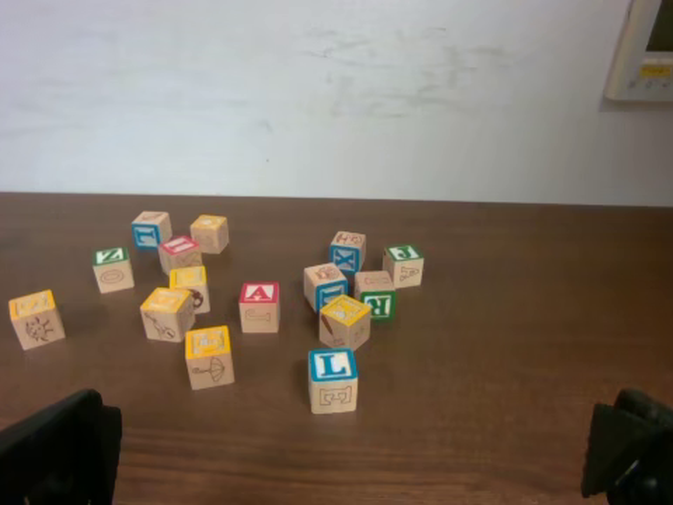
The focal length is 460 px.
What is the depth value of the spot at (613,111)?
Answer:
58.1 cm
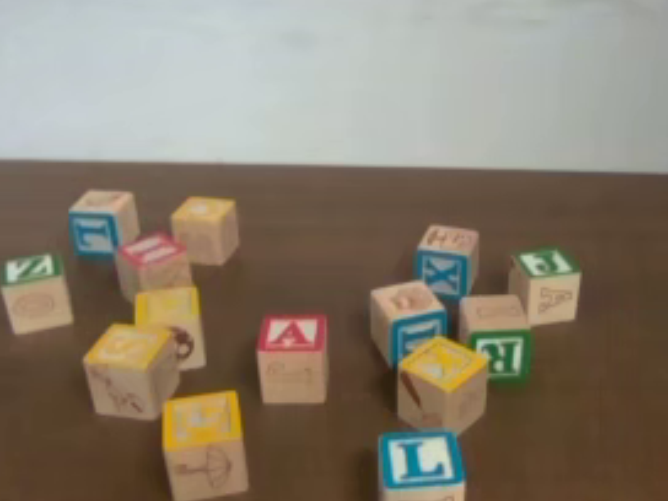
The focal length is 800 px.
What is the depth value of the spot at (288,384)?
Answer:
38.0 cm
